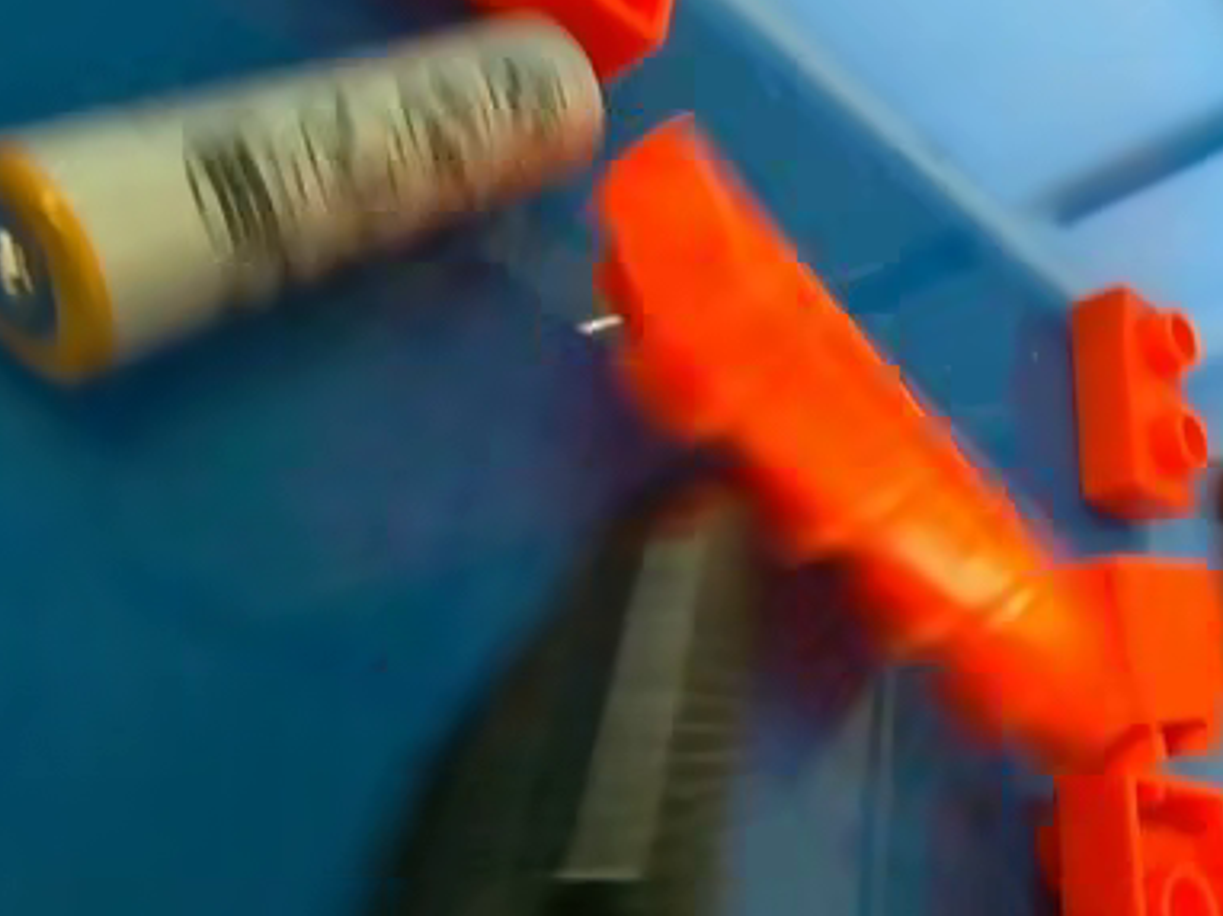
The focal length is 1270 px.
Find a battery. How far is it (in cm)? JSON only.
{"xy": [110, 232], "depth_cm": 8.0}
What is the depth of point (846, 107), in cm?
18.0
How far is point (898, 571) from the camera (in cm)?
11.0
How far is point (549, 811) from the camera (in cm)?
6.7
